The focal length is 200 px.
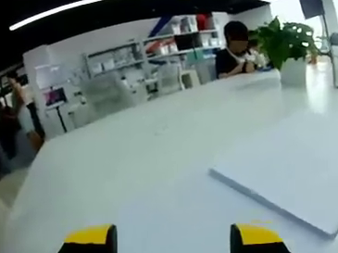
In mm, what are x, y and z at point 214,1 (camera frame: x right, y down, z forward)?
(1426, -4063, 5274)

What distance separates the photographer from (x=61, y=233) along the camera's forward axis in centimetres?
23.8

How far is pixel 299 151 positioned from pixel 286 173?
7.6 centimetres

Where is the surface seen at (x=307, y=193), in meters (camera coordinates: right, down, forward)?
(0.180, 0.082, 0.195)

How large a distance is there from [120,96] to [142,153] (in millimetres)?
1311

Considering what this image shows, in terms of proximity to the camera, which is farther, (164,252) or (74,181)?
(74,181)

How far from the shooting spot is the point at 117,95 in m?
1.674

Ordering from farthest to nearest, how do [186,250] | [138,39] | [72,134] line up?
[138,39], [72,134], [186,250]

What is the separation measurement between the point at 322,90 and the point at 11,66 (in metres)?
6.249

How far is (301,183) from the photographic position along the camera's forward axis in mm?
218

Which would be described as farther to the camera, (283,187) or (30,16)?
(30,16)

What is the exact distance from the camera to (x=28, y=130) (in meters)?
3.131

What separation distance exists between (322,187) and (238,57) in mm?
1648

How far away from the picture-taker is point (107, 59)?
15.787 ft

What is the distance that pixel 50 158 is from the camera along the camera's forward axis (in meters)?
0.643

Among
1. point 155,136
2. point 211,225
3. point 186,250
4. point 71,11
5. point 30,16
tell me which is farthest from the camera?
point 71,11

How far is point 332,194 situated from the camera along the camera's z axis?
0.571 ft

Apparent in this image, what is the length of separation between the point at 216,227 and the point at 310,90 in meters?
0.739

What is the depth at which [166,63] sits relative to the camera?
5452 millimetres

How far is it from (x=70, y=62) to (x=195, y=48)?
10.248ft

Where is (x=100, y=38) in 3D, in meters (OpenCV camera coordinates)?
(-1.822, -2.392, 4.671)

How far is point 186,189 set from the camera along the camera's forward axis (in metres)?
0.286

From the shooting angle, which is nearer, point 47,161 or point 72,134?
point 47,161
